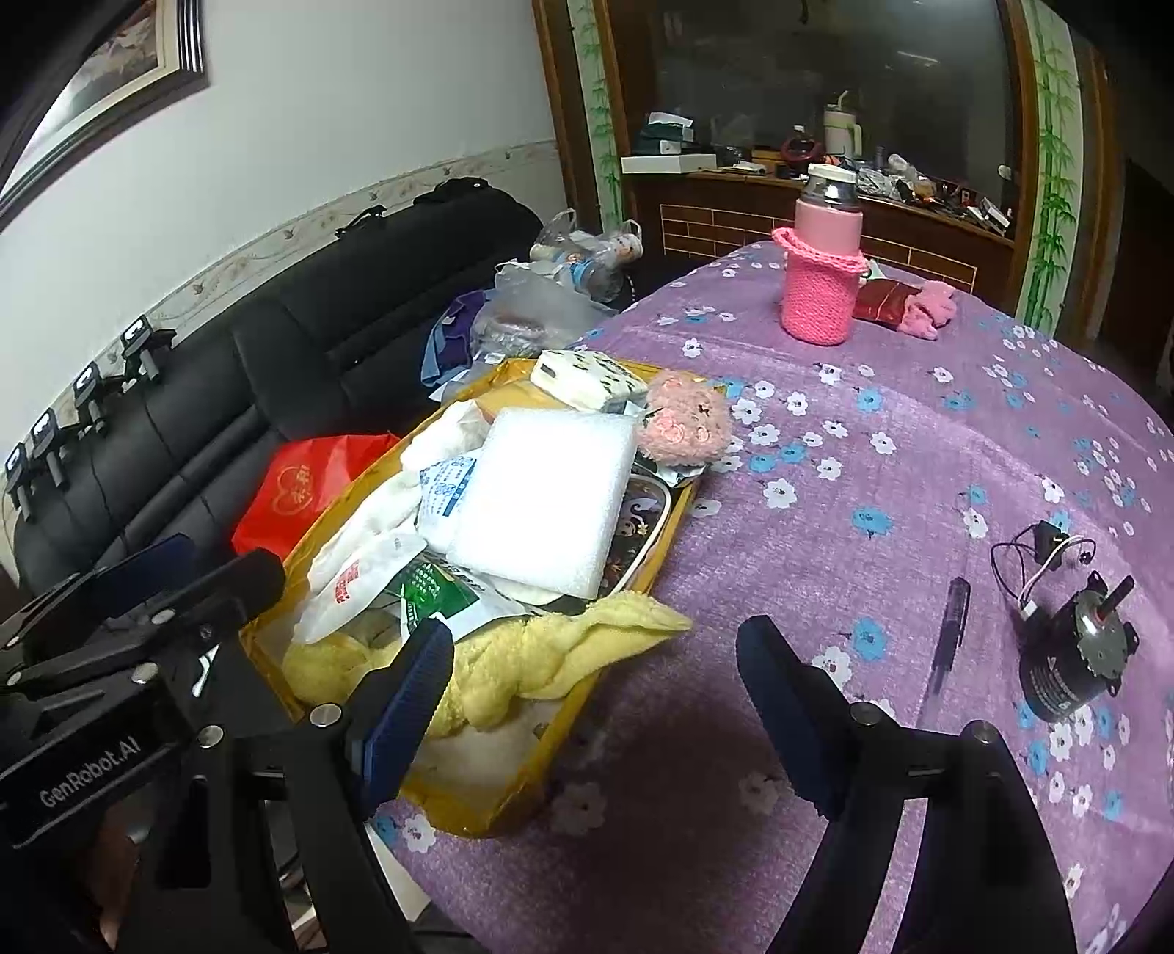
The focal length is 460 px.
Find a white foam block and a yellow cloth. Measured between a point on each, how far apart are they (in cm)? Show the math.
White foam block: pixel (540, 508), depth ~ 25.0 cm
Yellow cloth: pixel (536, 657), depth ~ 19.9 cm
Offset in the image plane ~ 6.7 cm
Depth offset = 25.0 - 19.9 = 5.1 cm
Distance = sqrt(offset in the image plane**2 + depth offset**2) = sqrt(6.7**2 + 5.1**2) = 8.4 cm
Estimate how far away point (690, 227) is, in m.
1.268
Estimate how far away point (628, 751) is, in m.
0.199
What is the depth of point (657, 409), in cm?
27.3
